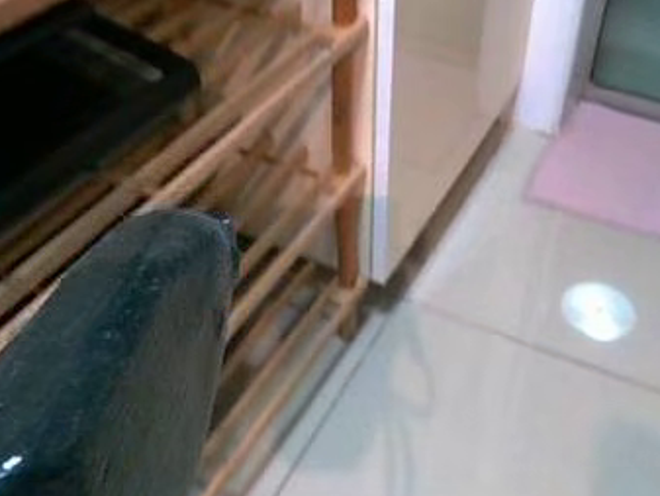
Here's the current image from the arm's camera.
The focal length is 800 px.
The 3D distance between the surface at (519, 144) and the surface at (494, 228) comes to 22.5 centimetres.
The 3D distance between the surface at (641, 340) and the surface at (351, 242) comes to 40.0 centimetres.
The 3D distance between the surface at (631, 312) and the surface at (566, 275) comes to 10.3 centimetres.
